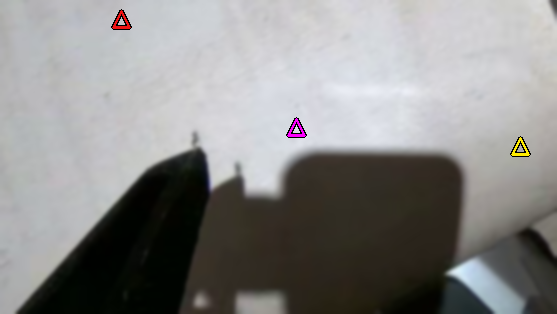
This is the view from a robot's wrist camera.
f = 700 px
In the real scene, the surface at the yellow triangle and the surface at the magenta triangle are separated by 0.060 meters, point to point.
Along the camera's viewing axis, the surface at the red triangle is 0.185 meters out.
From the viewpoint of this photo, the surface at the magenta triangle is 0.182 meters away.
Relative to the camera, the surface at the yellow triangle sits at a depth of 0.181 meters.
